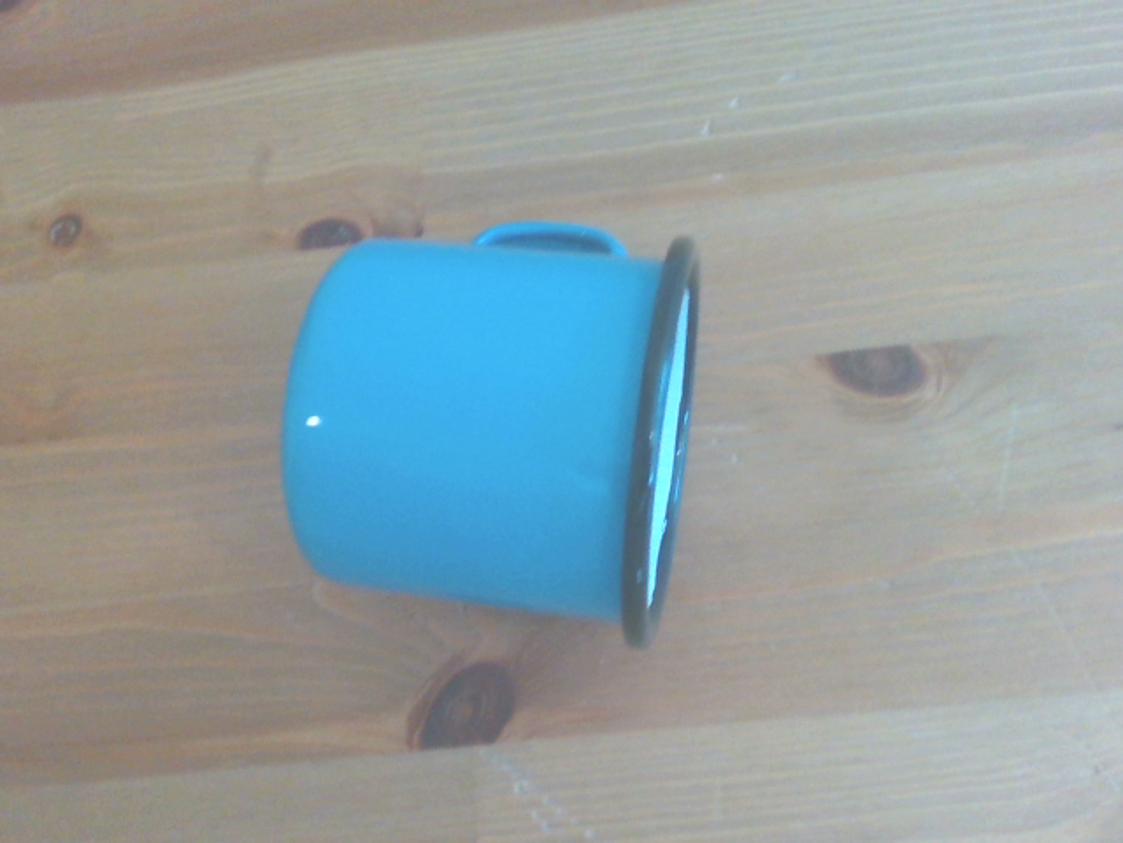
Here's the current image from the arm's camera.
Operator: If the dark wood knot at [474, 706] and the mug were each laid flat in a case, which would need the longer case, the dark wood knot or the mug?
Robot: The mug.
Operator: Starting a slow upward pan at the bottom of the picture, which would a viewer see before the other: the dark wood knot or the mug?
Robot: The dark wood knot.
